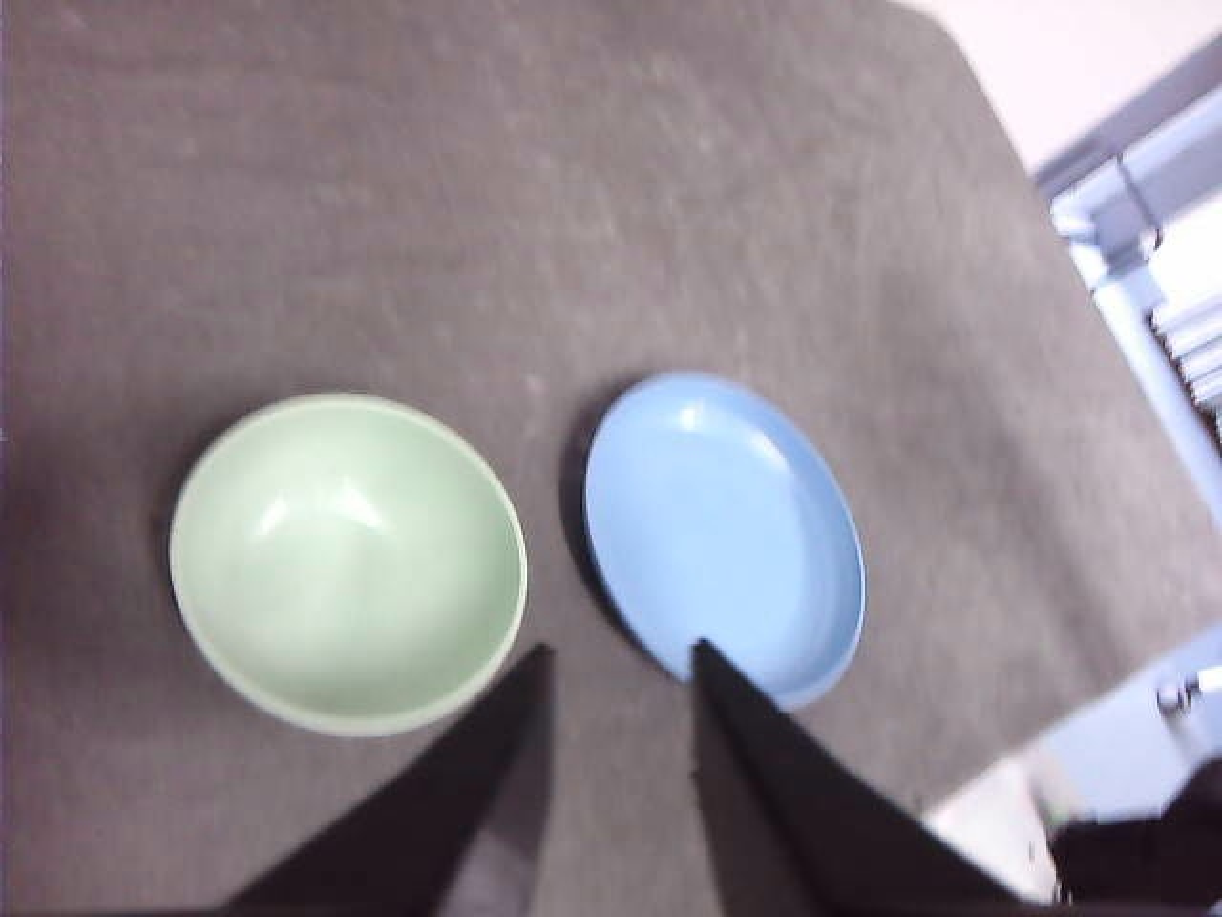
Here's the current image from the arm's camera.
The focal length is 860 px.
Tell me if the bowl at pixel [348, 562] would slide into a 110 millimetres opening without touching the sides.
(1) No (2) Yes
Answer: (1)
Please tell me the depth of the plate at pixel [722, 535] as seen from the camera.
(1) 304 millimetres (2) 513 millimetres
Answer: (2)
what is distance of the bowl at pixel [348, 562] to the camera
(1) 380 millimetres (2) 617 millimetres (3) 234 millimetres (4) 1003 millimetres
Answer: (1)
